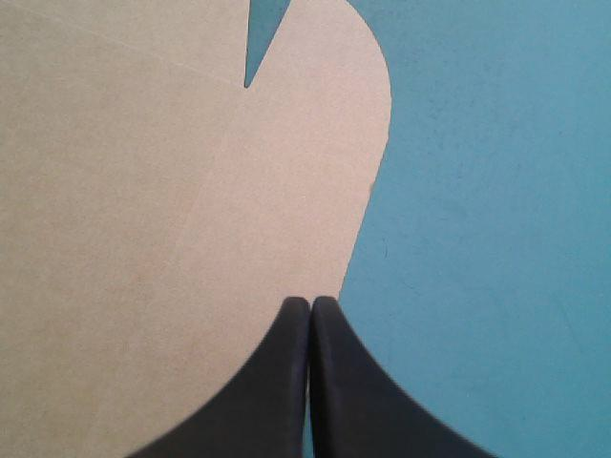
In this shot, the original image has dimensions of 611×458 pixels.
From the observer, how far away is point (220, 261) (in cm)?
27.2

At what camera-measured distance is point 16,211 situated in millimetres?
275

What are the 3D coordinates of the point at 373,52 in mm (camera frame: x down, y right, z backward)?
(-110, 49, -335)

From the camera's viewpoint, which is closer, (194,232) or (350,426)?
(350,426)

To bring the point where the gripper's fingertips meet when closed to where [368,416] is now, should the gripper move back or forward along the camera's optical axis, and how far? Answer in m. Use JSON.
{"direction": "back", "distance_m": 0.053}

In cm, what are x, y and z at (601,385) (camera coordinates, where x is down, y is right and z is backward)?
(10.5, 17.5, -28.0)

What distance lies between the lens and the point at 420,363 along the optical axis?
273 mm

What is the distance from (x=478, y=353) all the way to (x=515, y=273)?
56 mm

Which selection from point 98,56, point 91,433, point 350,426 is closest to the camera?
point 350,426

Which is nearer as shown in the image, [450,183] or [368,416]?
[368,416]

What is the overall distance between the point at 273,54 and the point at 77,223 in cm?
16.7

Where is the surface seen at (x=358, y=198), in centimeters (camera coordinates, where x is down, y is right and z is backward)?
(-0.5, 3.4, -30.0)

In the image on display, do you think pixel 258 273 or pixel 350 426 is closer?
pixel 350 426

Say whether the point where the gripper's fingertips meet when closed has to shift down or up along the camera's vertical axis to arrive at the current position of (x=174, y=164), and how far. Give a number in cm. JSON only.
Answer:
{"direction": "up", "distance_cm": 5.9}

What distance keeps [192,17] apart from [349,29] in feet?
0.362

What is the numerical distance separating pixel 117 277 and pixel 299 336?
20.0 cm

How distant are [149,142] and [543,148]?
263 millimetres

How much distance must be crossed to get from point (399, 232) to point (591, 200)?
0.134m

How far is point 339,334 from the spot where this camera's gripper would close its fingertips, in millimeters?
26

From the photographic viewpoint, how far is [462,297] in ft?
0.944

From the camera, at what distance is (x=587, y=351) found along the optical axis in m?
0.285

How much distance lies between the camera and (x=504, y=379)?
27.5 cm

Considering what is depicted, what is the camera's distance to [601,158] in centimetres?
32.8

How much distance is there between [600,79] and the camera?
1.141ft

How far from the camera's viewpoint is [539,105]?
0.336 meters

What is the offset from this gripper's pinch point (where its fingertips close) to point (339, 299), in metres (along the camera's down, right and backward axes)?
(0.022, 0.019, -0.157)

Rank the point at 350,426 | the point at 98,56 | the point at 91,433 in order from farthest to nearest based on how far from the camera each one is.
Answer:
the point at 98,56
the point at 91,433
the point at 350,426
